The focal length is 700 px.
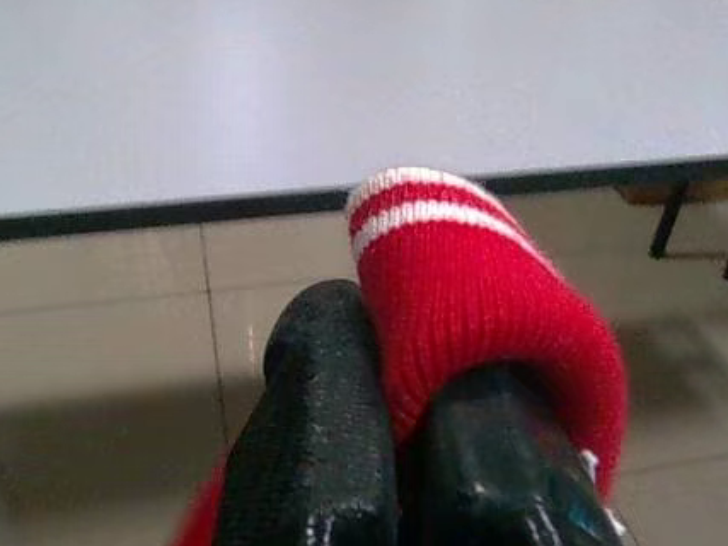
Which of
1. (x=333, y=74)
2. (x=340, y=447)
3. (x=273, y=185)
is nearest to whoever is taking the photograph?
(x=340, y=447)

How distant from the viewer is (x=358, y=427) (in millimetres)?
61

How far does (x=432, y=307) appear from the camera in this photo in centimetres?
6.7

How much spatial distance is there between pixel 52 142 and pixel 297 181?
0.452 feet

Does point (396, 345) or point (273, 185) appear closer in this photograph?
point (396, 345)

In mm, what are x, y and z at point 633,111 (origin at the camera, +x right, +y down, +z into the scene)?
(164, -99, 433)

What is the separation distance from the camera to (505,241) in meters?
0.07

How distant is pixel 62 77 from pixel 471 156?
0.864 feet

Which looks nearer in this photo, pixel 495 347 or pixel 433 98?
pixel 495 347

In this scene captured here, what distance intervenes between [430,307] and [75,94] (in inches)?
15.95

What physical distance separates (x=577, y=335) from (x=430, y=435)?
0.056 ft

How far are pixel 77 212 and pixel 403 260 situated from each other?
0.28 m

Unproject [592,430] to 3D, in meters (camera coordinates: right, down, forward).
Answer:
(0.023, 0.016, 0.072)

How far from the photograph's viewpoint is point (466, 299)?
0.07 m

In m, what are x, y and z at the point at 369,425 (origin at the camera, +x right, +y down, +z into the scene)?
(0.000, 0.013, 0.062)

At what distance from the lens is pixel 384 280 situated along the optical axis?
7.3 cm

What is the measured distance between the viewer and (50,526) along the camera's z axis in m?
0.89

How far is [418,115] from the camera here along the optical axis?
1.361ft

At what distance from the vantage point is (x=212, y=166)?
353 mm

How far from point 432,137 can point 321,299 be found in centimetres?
32.3

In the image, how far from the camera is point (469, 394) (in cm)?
6.5

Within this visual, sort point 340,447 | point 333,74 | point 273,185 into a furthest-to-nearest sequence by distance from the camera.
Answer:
point 333,74 > point 273,185 > point 340,447

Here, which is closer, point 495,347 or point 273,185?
point 495,347
